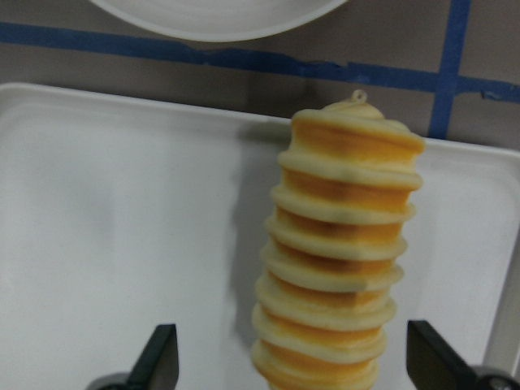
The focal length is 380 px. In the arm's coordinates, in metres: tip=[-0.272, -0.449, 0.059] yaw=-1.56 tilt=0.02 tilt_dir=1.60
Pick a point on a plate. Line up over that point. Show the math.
Plate: pixel (136, 205)
Going straight down, the gripper lands at: (288, 323)
Gap right in the image ≈ -0.078 m
Gap up in the image ≈ 0.049 m
Image right, in the arm's axes = (cos(yaw), sin(yaw)) = (cos(-1.56), sin(-1.56)) = (0.011, -1.000)
Image up, in the arm's axes = (-sin(yaw), cos(yaw)) = (1.000, 0.011)
Move = gap right × image right + gap up × image up = -0.078 × (0.011, -1.000) + 0.049 × (1.000, 0.011) = (0.048, 0.079) m
Target = tip + move = (-0.272, -0.449) + (0.048, 0.079) = (-0.224, -0.370) m
Length of the move = √(0.048² + 0.079²) = 0.092 m
Lined up before moving (within 0.02 m)? 0.092 ≥ 0.02, so no
